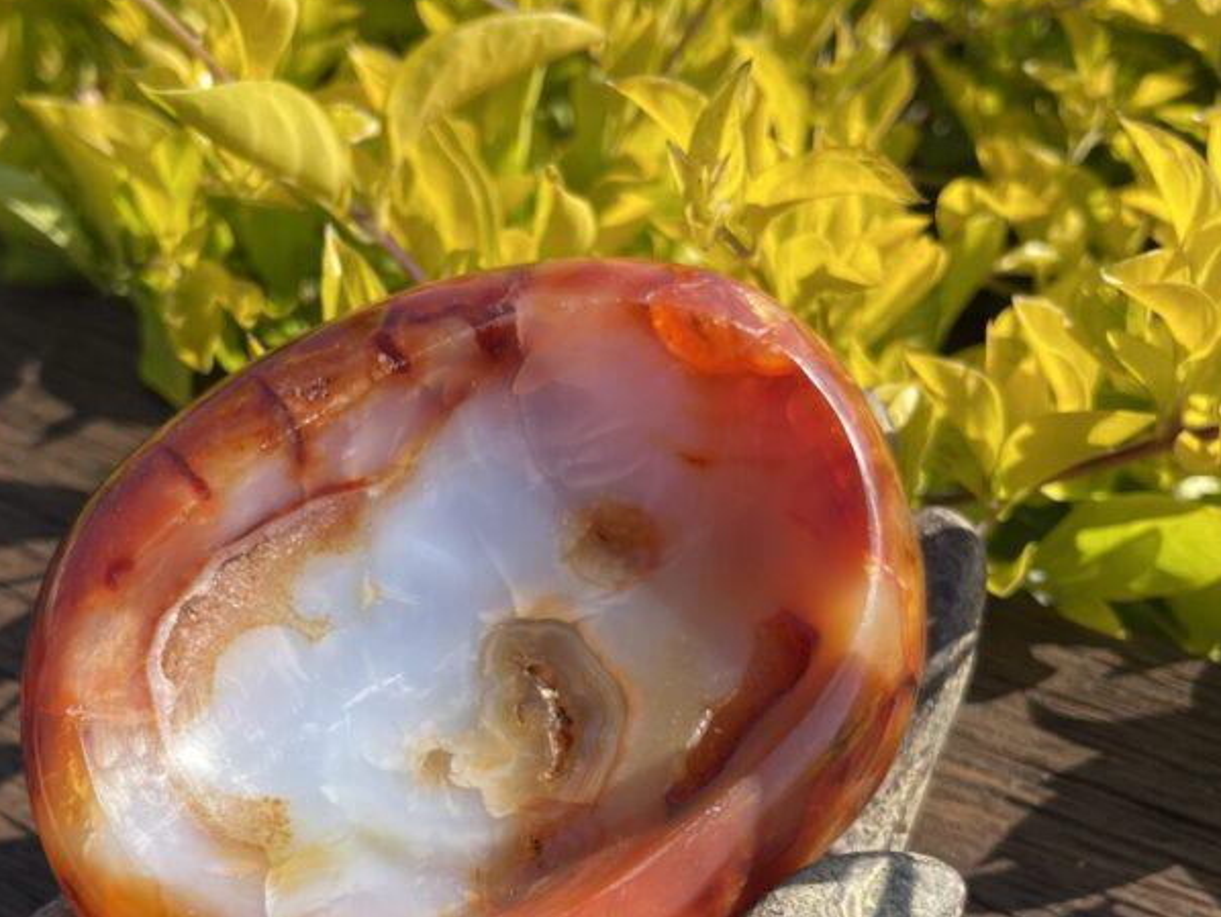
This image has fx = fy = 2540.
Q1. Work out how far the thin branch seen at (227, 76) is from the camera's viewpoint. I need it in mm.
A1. The camera is 370 mm from the thin branch seen at (227, 76).

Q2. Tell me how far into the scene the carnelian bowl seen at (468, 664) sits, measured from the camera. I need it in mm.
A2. I'd estimate 329 mm.

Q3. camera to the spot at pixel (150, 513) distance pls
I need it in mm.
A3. Approximately 319 mm.

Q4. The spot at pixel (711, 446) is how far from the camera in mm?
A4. I'd say 320 mm.

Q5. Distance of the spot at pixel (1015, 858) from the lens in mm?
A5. Around 365 mm.

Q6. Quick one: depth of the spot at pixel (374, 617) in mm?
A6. 330 mm.

